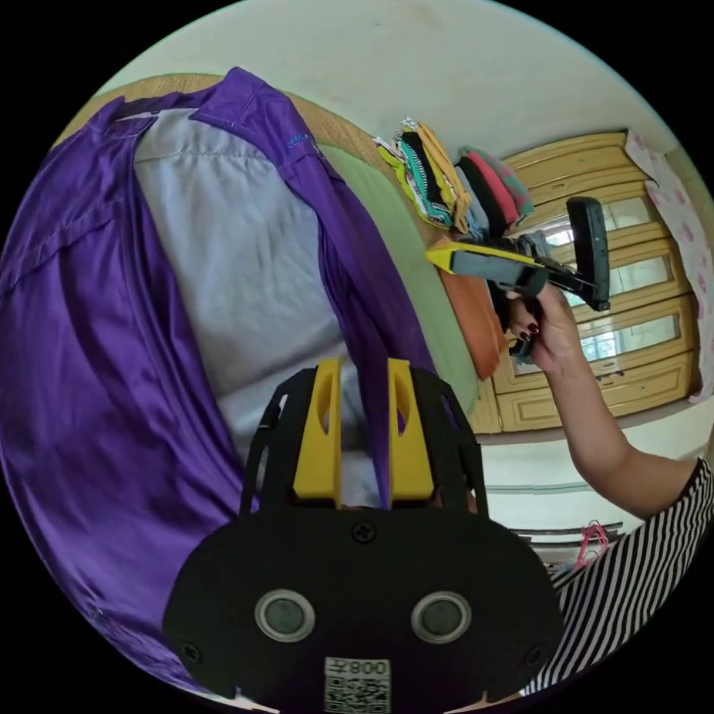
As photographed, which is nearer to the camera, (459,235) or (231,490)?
(231,490)

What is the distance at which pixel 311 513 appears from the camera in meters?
0.049

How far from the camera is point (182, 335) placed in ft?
0.416

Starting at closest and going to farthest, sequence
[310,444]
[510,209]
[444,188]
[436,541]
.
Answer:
[436,541], [310,444], [444,188], [510,209]

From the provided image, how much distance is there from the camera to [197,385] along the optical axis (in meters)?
0.126

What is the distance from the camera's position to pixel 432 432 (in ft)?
0.260

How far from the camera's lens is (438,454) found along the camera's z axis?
71 millimetres

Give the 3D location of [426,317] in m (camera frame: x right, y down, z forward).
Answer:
(0.149, -0.087, 0.457)

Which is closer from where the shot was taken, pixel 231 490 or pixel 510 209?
pixel 231 490

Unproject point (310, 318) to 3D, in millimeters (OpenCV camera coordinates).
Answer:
(-45, -38, 209)

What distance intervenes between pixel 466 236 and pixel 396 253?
62.6 cm

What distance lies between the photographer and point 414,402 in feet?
0.309

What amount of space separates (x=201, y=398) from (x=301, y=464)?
0.104 m

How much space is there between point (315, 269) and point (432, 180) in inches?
24.54

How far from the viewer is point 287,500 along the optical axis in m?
0.058

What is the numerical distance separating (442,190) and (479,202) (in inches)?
17.67

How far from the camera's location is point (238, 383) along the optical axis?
0.151 meters

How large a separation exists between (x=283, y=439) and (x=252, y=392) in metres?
0.092

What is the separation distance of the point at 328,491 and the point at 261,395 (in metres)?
0.116

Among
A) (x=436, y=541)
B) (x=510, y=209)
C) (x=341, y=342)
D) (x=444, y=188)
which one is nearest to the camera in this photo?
(x=436, y=541)

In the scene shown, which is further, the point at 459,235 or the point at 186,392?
the point at 459,235

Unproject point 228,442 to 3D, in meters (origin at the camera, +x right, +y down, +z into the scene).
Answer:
(-0.090, 0.058, 0.130)

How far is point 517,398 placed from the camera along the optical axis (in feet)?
4.347
